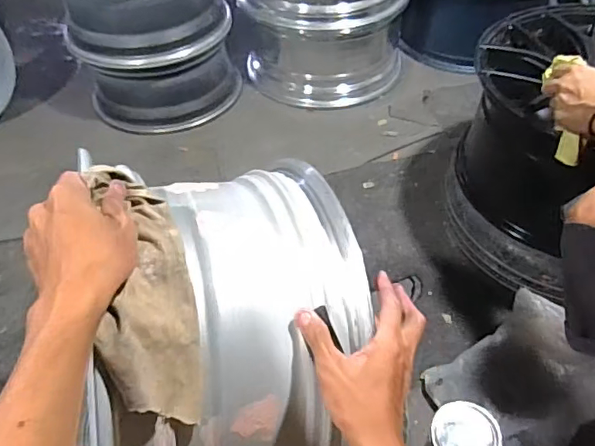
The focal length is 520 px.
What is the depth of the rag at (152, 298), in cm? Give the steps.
Opposite edges: (125, 167), (156, 416)
True size ≈ 20.4 cm
Size in the image = √((156 − 125)² + (416 − 167)²) = 251 px
Distance = focal length × true size ÷ size in the image = 520 × 20.4 ÷ 251 = 42.3 cm
